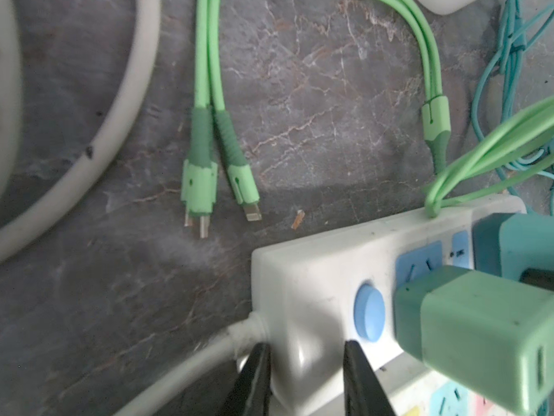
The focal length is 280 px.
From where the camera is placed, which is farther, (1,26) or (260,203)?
(260,203)

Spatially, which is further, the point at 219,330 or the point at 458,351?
the point at 219,330

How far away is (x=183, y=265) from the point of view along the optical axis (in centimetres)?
10.0

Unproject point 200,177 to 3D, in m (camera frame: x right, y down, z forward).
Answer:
(-0.022, -0.009, 0.086)

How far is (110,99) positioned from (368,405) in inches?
4.19

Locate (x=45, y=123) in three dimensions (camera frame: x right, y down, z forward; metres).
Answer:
(-0.063, -0.022, 0.082)

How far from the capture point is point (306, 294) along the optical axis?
0.091m

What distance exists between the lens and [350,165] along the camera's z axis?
13.2 cm

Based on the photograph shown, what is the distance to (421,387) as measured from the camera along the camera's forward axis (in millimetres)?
119

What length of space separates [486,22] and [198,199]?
235 millimetres

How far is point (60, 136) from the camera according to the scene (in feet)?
0.274

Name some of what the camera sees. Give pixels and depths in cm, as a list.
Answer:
- small white power strip (315, 270): 9.3 cm

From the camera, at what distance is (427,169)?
0.525ft

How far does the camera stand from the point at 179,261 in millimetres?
100

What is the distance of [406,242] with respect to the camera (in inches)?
4.41

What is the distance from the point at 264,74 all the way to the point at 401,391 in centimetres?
13.5

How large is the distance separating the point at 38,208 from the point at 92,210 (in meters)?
0.012
